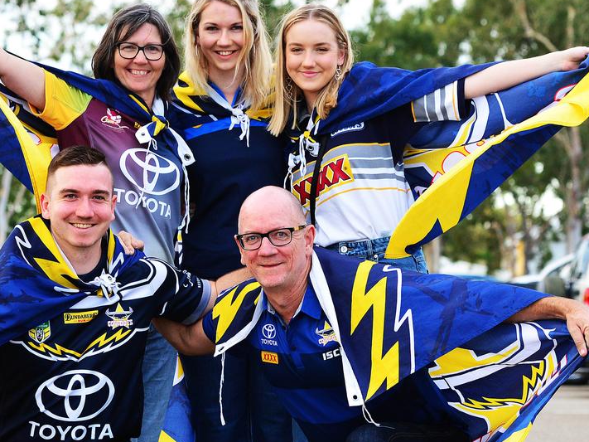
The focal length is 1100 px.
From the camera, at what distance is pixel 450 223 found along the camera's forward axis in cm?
451

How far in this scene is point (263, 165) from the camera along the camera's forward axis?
4548mm

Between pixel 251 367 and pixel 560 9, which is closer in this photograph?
pixel 251 367

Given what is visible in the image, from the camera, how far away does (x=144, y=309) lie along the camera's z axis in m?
4.09

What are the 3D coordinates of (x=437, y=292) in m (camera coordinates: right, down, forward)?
(0.51, 0.26, 3.97)

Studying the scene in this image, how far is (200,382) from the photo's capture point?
174 inches

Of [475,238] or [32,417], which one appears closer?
[32,417]

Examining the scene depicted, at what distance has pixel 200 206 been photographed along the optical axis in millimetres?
4559

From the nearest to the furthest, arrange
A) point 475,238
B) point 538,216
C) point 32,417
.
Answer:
point 32,417, point 538,216, point 475,238

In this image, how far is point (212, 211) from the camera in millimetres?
4522

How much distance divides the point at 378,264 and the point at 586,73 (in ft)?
3.99

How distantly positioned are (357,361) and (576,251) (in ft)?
38.8

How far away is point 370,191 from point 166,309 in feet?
3.11

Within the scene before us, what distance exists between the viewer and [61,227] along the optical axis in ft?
13.0

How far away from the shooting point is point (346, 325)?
3977 mm

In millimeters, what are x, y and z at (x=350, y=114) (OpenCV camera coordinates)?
(225, -431, 4490)

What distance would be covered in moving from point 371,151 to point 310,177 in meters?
0.27

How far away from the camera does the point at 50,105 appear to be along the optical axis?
4.49 metres

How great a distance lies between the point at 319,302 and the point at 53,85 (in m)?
1.45

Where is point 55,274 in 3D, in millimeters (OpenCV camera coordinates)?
(-862, 191, 3932)

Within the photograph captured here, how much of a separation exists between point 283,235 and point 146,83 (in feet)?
3.48

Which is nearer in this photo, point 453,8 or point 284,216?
point 284,216

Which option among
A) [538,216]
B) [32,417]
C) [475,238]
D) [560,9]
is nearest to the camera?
[32,417]
